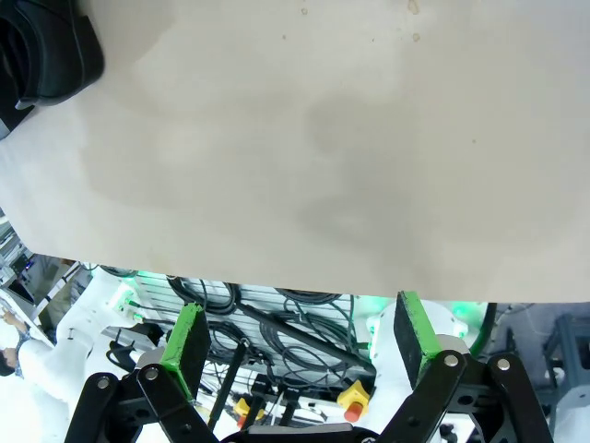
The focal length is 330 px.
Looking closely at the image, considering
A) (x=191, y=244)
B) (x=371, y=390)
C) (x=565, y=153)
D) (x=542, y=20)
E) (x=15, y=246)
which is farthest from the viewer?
(x=15, y=246)

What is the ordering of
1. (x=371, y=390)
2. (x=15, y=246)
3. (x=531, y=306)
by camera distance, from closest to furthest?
(x=371, y=390), (x=531, y=306), (x=15, y=246)

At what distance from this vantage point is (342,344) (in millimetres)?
695

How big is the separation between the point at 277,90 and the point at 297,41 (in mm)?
45

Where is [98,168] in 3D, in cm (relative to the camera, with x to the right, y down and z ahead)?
(-26.6, -8.2, 39.0)

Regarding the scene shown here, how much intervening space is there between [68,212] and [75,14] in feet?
1.18

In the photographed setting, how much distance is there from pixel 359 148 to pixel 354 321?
43.5cm

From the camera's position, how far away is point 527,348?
1.44m

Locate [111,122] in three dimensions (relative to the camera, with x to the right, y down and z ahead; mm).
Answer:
(-215, -124, 332)

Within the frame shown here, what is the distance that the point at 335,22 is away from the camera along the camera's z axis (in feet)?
0.68

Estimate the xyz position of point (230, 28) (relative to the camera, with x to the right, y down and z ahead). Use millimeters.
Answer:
(-53, -161, 231)

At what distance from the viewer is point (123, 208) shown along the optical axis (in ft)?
1.39

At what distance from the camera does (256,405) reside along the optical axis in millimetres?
876

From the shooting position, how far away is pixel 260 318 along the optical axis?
2.261ft

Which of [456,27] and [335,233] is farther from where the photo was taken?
[335,233]

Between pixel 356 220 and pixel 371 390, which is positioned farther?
pixel 371 390

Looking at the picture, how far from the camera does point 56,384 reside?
594 mm

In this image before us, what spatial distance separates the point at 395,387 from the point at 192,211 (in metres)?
0.37

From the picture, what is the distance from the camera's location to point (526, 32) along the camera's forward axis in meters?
0.16

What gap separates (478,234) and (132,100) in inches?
14.42

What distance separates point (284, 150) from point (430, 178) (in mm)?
128

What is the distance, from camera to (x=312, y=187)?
0.995 feet

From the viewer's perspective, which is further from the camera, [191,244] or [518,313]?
[518,313]
